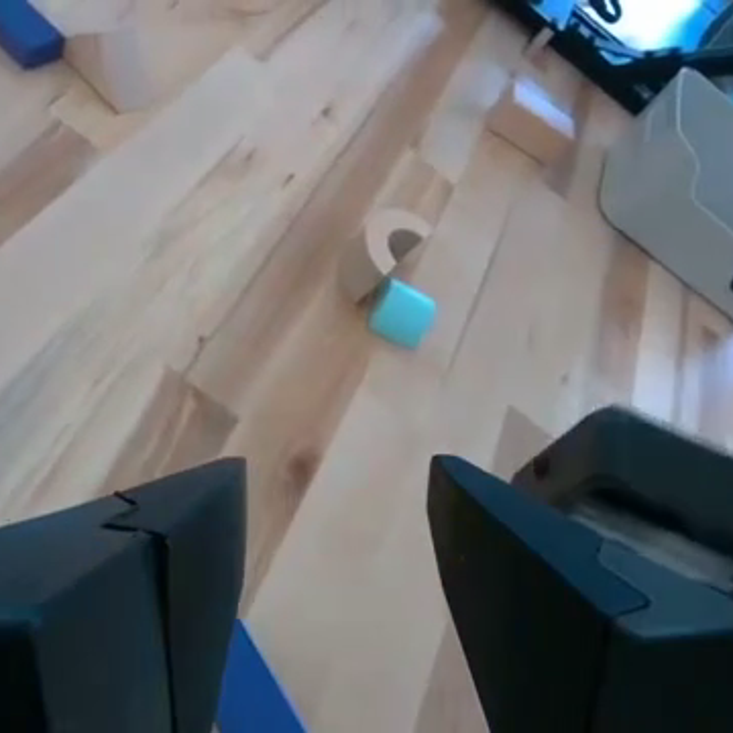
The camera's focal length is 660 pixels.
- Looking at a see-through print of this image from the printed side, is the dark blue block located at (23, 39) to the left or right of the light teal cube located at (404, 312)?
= left
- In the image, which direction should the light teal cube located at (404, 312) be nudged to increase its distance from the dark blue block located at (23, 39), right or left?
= right
